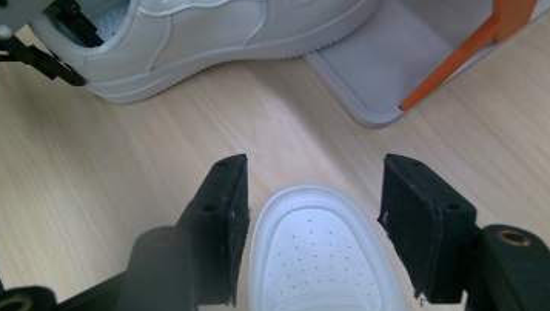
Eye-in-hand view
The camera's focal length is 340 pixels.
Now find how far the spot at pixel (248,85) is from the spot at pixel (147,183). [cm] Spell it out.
Thirteen centimetres.
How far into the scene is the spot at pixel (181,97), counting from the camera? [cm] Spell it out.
Thirty-one centimetres.
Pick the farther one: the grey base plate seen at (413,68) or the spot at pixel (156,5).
The grey base plate seen at (413,68).
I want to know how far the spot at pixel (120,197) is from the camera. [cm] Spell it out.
Twenty-nine centimetres.
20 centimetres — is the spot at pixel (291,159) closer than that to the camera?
No.
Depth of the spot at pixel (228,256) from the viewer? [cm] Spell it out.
Eight centimetres.
